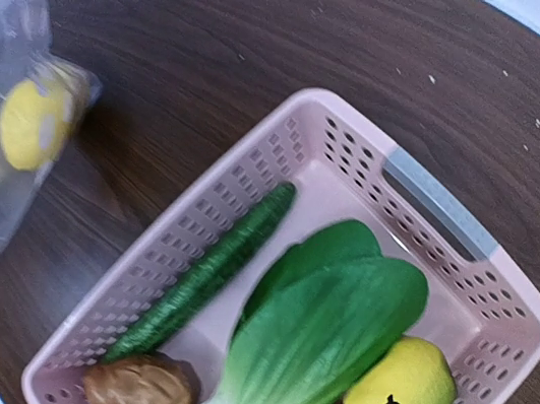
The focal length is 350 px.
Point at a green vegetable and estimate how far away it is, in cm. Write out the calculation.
Pixel: (223, 261)
Edges: (192, 265), (218, 291)
Size in pixels = sqrt((218 - 192)**2 + (291 - 265)**2) = 37 px
Physical size ~ 2.6 cm
Distance from the camera = focal length * physical size / size in pixels = 350 * 2.6 / 37 = 24.6 cm
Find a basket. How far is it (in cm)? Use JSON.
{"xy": [487, 317], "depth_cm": 20.2}
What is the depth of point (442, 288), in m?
0.23
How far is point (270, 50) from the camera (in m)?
0.30
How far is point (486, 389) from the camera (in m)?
0.16
